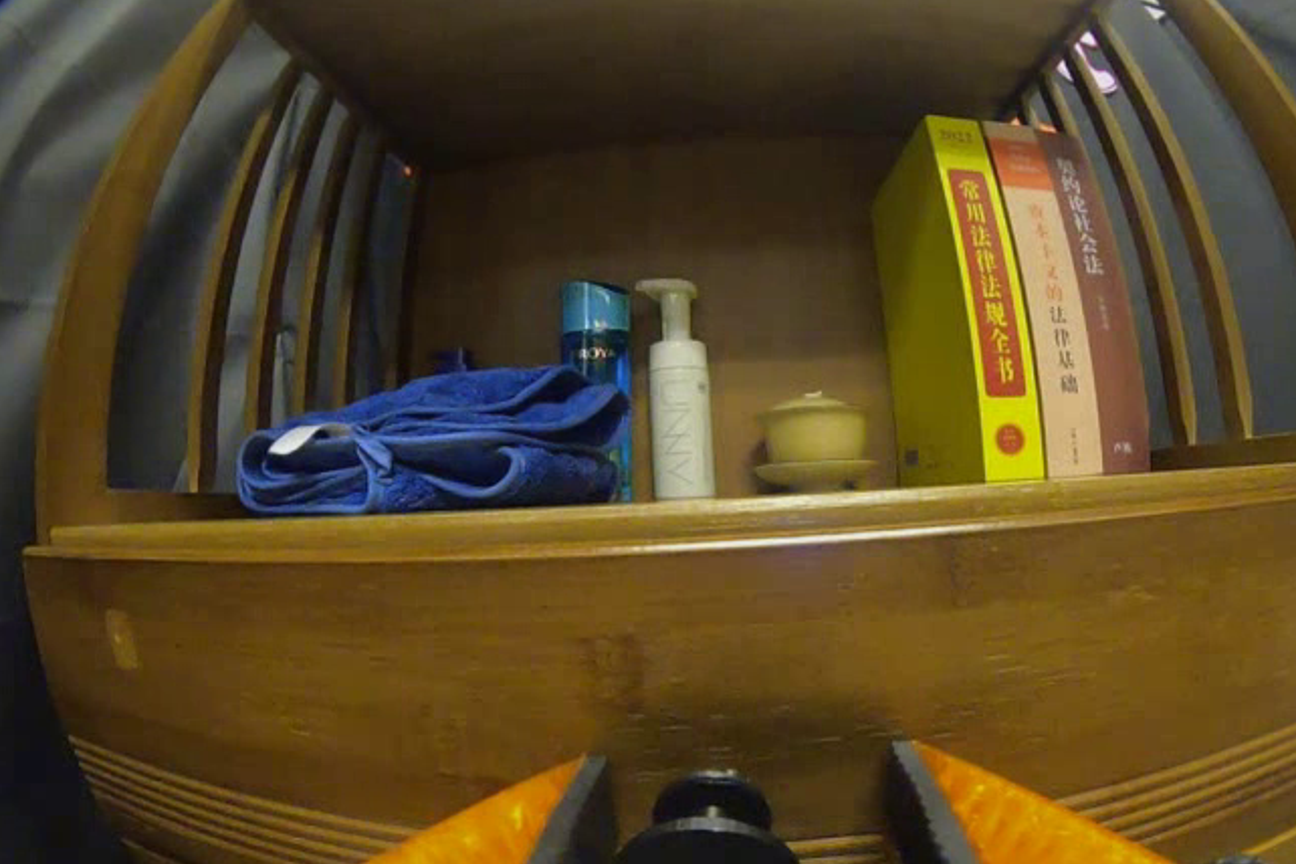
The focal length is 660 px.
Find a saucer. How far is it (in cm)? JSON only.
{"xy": [792, 473], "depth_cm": 44.5}
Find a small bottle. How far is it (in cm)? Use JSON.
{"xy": [675, 368], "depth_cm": 46.8}
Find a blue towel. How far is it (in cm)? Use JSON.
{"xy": [477, 439], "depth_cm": 25.3}
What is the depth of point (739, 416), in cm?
51.4
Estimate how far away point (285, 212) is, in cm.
31.5
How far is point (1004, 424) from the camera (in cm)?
35.6
